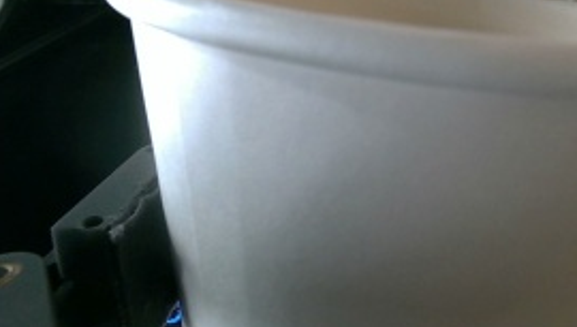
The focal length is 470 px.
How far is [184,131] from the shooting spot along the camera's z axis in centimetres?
5.7

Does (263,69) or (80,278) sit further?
(80,278)

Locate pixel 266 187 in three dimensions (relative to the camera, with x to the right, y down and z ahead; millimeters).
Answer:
(-2, 3, 54)

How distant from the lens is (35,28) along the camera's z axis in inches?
66.38

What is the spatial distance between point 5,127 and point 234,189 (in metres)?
1.870

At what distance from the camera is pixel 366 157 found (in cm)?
4.7

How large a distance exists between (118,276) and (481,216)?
5.1 centimetres

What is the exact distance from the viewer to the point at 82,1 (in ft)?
5.524

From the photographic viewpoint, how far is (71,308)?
69mm

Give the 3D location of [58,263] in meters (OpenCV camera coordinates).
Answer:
(-0.031, 0.014, 0.069)

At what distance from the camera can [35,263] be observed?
0.225 ft

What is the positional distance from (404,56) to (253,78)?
0.051 ft

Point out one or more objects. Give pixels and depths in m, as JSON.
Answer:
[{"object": "cup", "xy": [407, 199], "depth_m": 0.048}]

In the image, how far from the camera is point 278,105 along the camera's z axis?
48mm

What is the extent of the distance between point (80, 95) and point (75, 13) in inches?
11.29

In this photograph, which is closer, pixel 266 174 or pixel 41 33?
pixel 266 174

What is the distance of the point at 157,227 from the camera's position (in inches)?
3.07

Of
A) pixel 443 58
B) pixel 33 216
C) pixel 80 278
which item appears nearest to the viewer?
pixel 443 58
